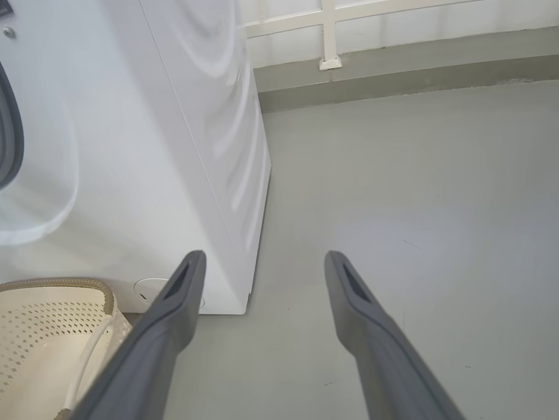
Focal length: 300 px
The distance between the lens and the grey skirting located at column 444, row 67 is 78.6 centimeters.
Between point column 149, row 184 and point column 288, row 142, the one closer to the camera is point column 149, row 184.
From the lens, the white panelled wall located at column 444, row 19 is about 85.3 centimeters away.
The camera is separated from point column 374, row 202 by 56.8 centimeters.
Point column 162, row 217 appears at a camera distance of 29.3 centimeters.
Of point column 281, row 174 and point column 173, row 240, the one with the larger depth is point column 281, row 174.
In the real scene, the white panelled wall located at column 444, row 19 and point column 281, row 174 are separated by 67.0 centimeters, point to point.
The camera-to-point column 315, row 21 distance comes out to 79.6 centimeters.
